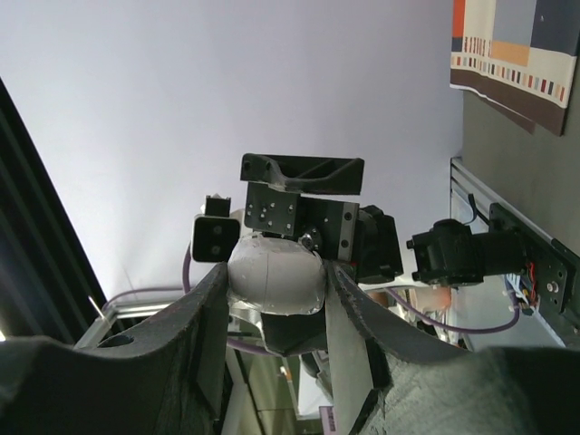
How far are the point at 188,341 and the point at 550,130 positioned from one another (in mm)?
478

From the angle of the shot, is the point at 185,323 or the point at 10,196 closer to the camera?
the point at 185,323

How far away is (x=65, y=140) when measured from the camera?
0.794m

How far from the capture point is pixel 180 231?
2.876ft

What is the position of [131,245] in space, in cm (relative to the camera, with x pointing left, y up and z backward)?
(40.4, -6.3, -90.4)

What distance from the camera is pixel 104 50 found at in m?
0.703

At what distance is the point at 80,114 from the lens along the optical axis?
76.4cm

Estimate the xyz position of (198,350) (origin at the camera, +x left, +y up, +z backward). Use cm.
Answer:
(1.9, -2.8, -7.5)

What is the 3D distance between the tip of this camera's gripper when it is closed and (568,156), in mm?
399

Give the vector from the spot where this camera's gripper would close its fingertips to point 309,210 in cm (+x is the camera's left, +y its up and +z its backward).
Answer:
(-1.9, 2.8, -13.2)

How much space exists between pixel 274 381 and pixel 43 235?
9.064ft

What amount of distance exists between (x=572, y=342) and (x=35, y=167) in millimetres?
2190

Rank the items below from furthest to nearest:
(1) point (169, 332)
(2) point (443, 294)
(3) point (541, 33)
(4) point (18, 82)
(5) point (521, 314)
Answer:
(2) point (443, 294) > (4) point (18, 82) > (5) point (521, 314) > (3) point (541, 33) > (1) point (169, 332)

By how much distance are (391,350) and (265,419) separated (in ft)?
14.739

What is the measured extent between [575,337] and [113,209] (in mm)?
902

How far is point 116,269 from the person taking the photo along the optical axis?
943 mm

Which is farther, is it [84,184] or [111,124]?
[84,184]

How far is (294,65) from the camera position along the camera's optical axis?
27.22 inches

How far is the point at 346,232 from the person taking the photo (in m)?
0.258

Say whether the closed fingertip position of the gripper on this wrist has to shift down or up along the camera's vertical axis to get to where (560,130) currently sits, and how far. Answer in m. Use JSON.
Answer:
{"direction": "up", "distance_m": 0.119}

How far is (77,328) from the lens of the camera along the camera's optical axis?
6.870ft

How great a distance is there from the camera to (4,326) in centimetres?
179.1

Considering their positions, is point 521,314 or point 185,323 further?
point 521,314

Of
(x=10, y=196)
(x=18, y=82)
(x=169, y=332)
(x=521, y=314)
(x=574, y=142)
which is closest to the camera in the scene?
(x=169, y=332)

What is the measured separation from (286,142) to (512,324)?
0.520m

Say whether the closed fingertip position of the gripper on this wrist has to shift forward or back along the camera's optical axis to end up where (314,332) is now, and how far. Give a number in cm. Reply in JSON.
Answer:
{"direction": "forward", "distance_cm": 6.1}

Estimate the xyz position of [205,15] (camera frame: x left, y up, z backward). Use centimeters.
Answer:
(16.0, 38.7, -66.5)
